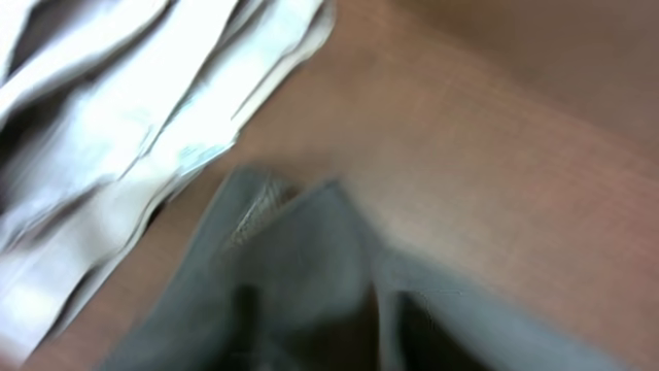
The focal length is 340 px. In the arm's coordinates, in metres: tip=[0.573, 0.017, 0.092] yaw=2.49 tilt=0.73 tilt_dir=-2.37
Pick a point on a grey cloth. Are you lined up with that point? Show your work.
Grey cloth: at (293, 297)
Where the gripper would land if it went straight down: (306, 291)
Error right in the picture ≈ -0.006 m
Error up in the picture ≈ -0.003 m
Picture right, in the arm's axes = (cos(yaw), sin(yaw)) = (cos(2.49), sin(2.49)) = (-0.795, 0.606)
Picture up, in the arm's axes = (-sin(yaw), cos(yaw)) = (-0.606, -0.795)
Move = error right × picture right + error up × picture up = -0.006 × (-0.795, 0.606) + (-0.003) × (-0.606, -0.795) = (0.007, -0.001) m
Target = tip + move = (0.573, 0.017) + (0.007, -0.001) = (0.580, 0.016) m
Length of the move = √(0.007² + (-0.001)²) = 0.007 m
Lined up (within 0.02 m)? 0.007 < 0.02, so yes
